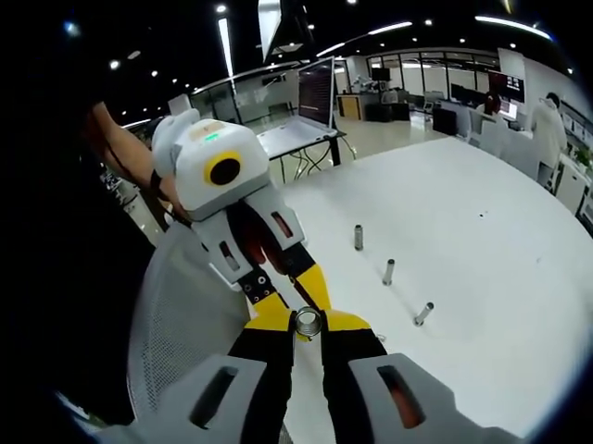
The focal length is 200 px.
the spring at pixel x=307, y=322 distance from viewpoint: 4.7 inches
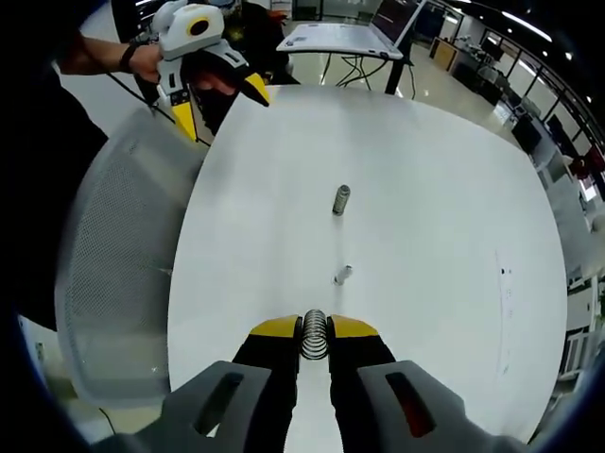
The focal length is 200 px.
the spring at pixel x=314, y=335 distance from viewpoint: 4.2 inches
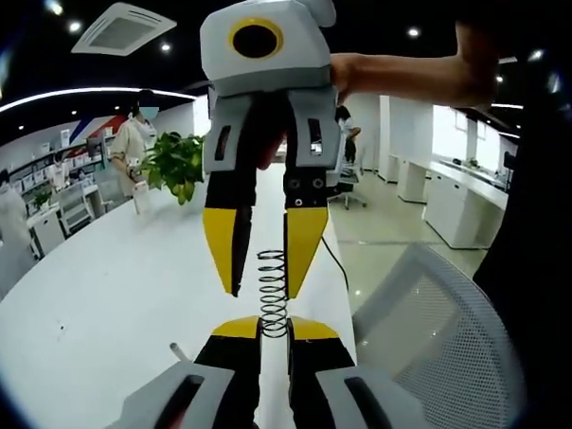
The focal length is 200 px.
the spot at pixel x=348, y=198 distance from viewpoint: 124.0 inches
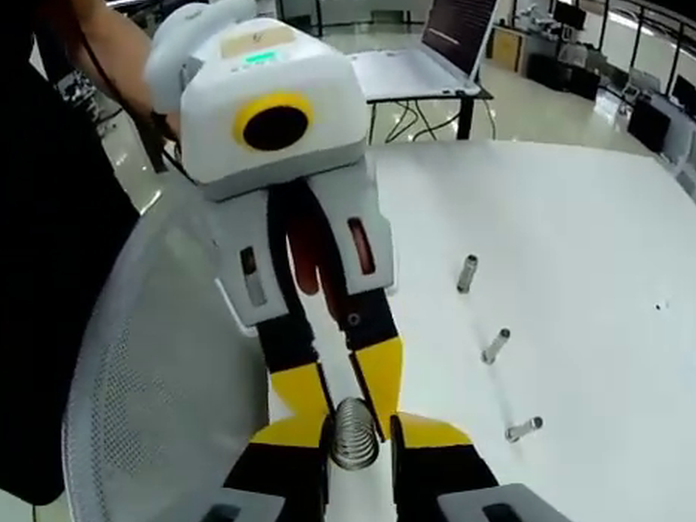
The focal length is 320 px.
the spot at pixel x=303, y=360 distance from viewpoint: 5.0 inches
